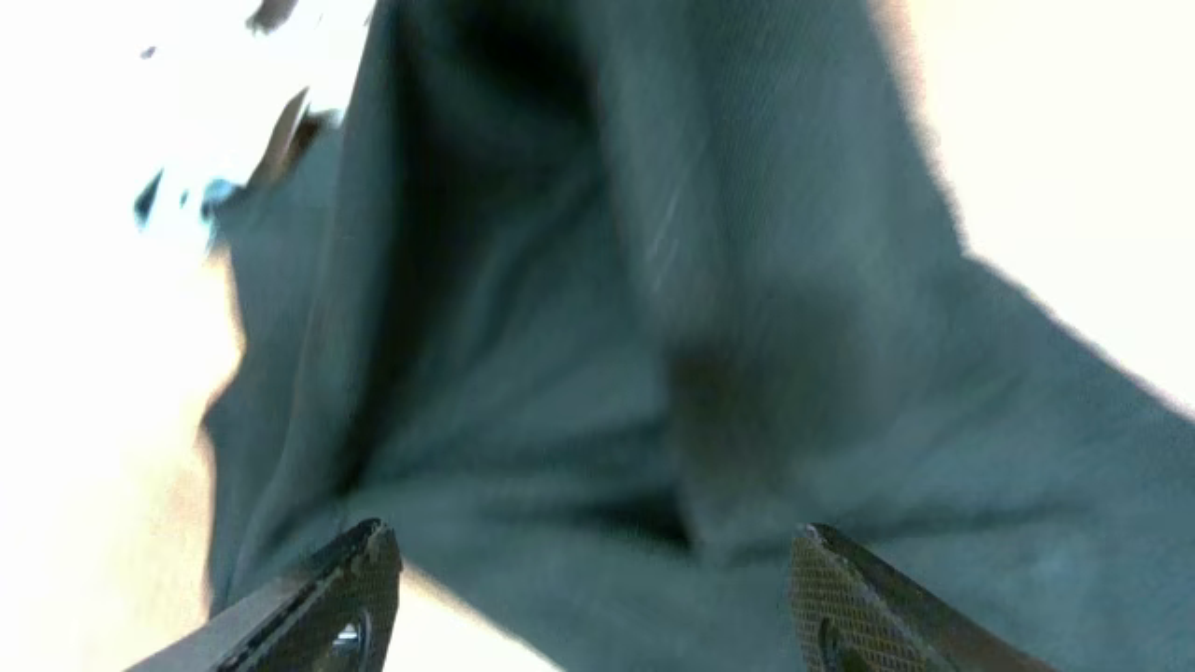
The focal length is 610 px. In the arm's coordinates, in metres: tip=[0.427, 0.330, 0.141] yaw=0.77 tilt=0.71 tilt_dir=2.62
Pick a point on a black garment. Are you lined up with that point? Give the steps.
Black garment: at (637, 338)
Spot straight below the gripper: (682, 517)
Error right in the picture: about -0.017 m
Error up in the picture: about 0.070 m
Picture right, in the arm's axes = (cos(yaw), sin(yaw)) = (cos(0.77), sin(0.77)) = (0.718, 0.696)
Picture up, in the arm's axes = (-sin(yaw), cos(yaw)) = (-0.696, 0.718)
Move = error right * picture right + error up * picture up = -0.017 * (0.718, 0.696) + 0.070 * (-0.696, 0.718) = (-0.061, 0.038) m
Target = tip + move = (0.427, 0.330) + (-0.061, 0.038) = (0.366, 0.368) m
Length of the move = sqrt((-0.061)^2 + 0.038^2) = 0.072 m
Lined up (within 0.02 m)? 0.072 >= 0.02, so no
